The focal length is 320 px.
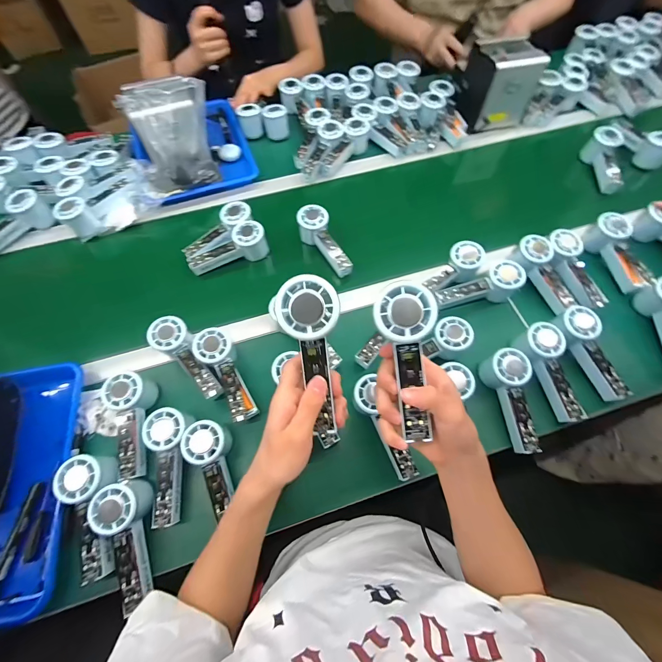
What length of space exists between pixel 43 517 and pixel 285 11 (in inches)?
50.13

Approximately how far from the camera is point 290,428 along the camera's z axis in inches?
11.21

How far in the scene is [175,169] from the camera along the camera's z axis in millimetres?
644

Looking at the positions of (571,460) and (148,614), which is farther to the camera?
(571,460)

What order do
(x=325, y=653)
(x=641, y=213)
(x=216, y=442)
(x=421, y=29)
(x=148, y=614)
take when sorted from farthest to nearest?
(x=421, y=29) > (x=641, y=213) > (x=216, y=442) > (x=148, y=614) > (x=325, y=653)

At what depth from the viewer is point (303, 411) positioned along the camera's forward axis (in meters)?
0.29

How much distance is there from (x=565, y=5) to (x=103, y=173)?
1.35 metres

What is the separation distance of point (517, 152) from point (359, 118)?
2.052ft

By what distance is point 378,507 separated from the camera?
527 mm

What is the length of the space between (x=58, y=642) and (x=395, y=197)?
3.999 ft

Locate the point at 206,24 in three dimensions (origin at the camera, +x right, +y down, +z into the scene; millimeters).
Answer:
(-285, -701, 732)

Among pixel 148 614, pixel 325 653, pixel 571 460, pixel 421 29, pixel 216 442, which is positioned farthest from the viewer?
pixel 571 460

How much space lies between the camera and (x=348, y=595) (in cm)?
28.7

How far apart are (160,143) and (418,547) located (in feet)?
2.75

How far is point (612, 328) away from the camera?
1.921 ft

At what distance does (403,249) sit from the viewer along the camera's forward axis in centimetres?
102.1

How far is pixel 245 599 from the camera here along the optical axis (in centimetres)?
34.5

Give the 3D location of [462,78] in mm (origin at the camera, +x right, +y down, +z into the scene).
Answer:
(338, -650, 821)

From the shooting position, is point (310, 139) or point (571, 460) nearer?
point (310, 139)

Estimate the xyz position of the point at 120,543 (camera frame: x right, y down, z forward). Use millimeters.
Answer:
(-262, 264, 397)

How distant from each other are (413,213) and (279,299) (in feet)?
2.73

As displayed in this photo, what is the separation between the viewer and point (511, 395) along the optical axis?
48.1 centimetres

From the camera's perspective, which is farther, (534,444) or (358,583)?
(534,444)
